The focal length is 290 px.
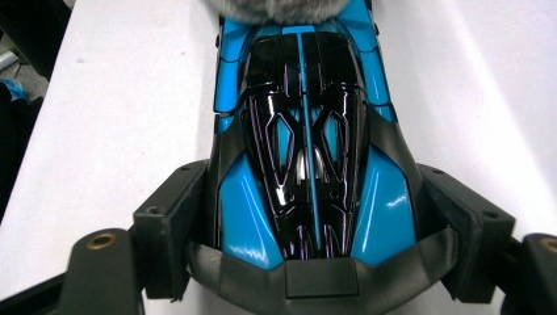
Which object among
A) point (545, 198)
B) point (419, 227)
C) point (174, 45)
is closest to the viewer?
point (419, 227)

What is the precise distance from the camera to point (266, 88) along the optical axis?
3.17 inches

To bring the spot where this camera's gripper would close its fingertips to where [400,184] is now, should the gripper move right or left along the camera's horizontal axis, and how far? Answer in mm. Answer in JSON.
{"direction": "right", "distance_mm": 23}

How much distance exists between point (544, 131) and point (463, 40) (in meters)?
0.058

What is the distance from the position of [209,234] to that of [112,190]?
0.217 feet

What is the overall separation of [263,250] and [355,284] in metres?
0.022

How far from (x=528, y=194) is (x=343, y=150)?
8.7 centimetres

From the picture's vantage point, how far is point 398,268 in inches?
2.40

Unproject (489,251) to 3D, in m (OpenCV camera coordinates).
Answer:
(0.045, 0.020, 0.060)

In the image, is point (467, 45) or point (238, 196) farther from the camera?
point (467, 45)

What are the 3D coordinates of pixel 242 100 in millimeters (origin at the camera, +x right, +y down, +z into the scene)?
(-10, -17, 83)

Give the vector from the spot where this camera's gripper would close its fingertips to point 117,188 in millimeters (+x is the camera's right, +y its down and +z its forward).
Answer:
(-75, 6, 4)

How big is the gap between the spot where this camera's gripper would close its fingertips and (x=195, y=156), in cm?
4.5

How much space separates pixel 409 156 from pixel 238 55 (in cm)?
6.1

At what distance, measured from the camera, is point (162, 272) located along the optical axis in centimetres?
6.4

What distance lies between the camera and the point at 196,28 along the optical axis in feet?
0.509

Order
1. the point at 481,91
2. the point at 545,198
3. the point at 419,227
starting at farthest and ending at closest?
the point at 481,91 → the point at 545,198 → the point at 419,227

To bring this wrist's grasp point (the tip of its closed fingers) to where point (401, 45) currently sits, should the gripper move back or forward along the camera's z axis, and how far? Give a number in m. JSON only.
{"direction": "forward", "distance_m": 0.031}

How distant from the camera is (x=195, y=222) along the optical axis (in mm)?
75

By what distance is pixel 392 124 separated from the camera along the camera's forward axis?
0.081 m

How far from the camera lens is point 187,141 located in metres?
0.125

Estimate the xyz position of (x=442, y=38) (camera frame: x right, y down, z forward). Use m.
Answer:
(0.084, -0.061, 0.145)

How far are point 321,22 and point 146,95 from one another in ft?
0.295

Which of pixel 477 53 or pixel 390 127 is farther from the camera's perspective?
pixel 477 53

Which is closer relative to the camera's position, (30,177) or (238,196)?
(238,196)

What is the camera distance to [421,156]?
4.60 inches

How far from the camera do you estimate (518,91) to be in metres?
0.129
